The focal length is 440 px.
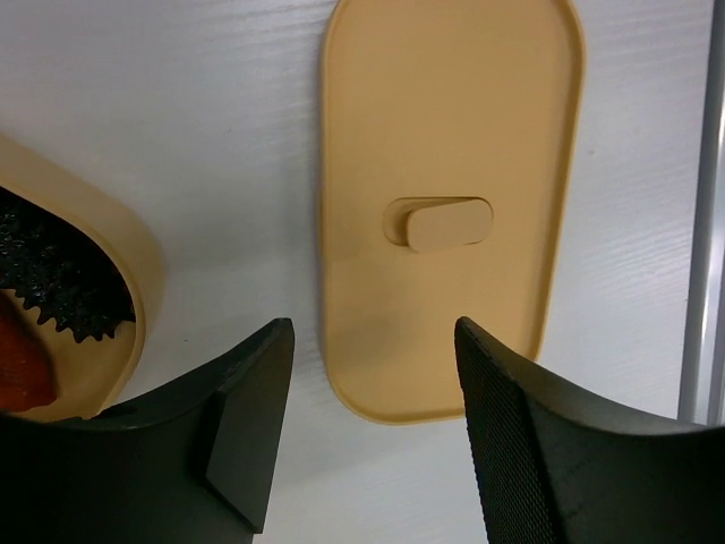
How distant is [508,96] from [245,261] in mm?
124

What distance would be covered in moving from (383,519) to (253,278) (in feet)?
0.498

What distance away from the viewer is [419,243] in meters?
0.182

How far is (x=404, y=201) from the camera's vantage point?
17.9cm

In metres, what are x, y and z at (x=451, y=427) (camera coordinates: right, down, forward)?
(0.042, 0.079, 0.225)

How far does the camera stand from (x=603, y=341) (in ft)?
0.754

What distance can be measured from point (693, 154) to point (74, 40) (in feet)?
0.844

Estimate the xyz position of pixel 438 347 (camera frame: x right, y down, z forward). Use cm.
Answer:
(3.3, 3.4, 20.4)

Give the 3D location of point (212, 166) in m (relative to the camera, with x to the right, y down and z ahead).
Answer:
(-0.057, -0.039, 0.162)

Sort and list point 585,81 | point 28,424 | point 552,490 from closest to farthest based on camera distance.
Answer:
point 28,424 < point 552,490 < point 585,81

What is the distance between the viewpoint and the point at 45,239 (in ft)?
0.452

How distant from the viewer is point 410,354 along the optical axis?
0.202 metres

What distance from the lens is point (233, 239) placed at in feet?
0.565

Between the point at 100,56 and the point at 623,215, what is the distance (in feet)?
0.732

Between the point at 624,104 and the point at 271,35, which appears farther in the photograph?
the point at 624,104

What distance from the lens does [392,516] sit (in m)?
0.236

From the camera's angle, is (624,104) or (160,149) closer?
(160,149)

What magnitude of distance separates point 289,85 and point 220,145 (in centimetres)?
3.3

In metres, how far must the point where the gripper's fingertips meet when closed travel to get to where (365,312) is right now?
0.041

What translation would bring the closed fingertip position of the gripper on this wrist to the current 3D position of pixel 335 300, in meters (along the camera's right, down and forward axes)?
(-0.014, -0.007, 0.036)

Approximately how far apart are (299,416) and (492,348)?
12.0 cm

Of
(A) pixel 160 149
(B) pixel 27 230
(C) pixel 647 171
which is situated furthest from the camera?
(C) pixel 647 171

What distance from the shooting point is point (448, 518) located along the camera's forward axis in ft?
0.806

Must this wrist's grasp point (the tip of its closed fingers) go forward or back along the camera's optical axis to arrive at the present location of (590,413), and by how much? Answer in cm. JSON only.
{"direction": "back", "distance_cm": 7.7}

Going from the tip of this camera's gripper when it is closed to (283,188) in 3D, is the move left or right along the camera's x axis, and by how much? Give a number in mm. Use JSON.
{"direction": "left", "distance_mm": 33}

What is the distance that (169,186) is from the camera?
161 mm
